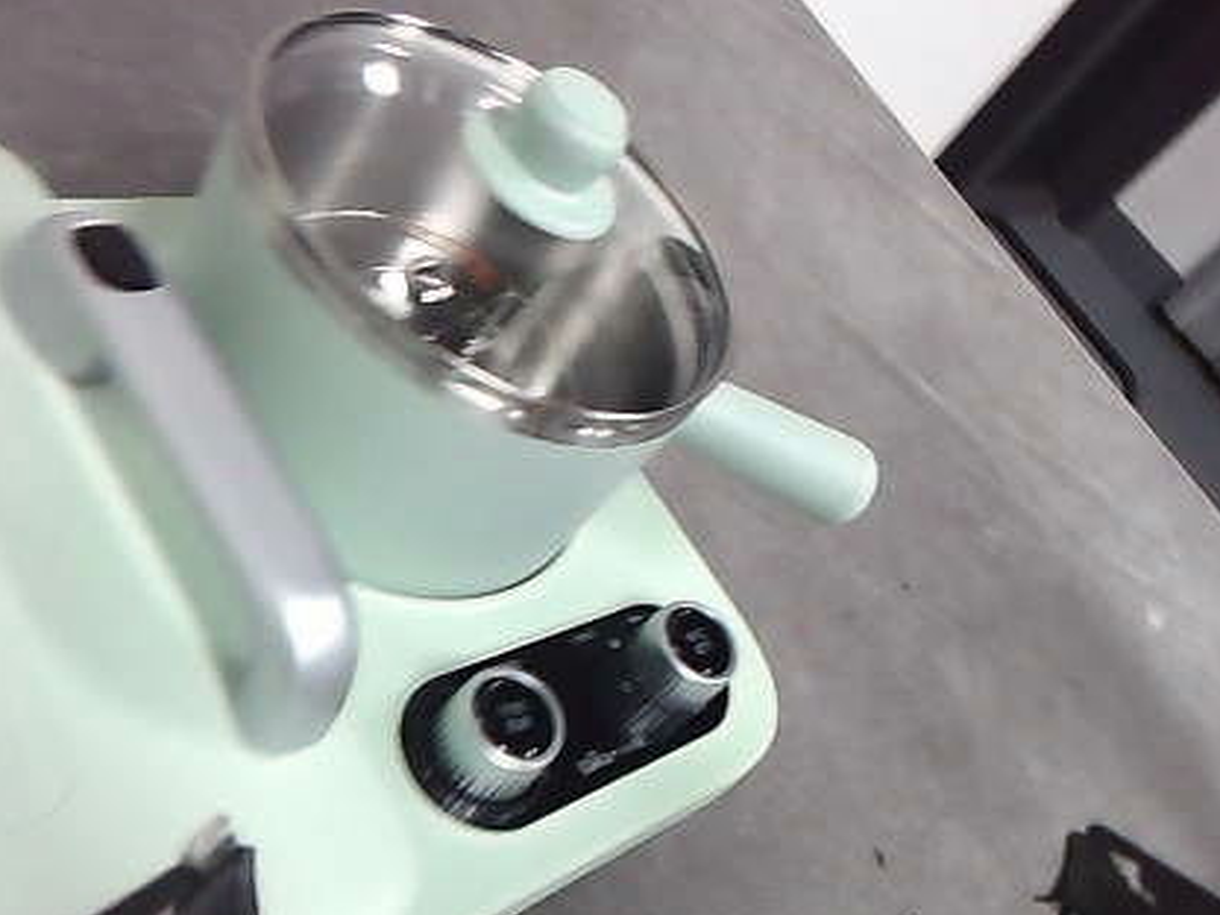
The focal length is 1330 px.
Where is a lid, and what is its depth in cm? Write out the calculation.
Location: (458, 195)
Edges: (273, 45), (711, 385)
Size in pixels = √((711 − 273)² + (385 − 45)²) = 554 px
True size ≈ 15.4 cm
Depth = focal length × true size / size in pixels = 1330 × 15.4 / 554 = 37.0 cm
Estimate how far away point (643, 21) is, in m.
0.86
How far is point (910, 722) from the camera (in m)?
0.60
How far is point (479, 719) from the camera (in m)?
0.37
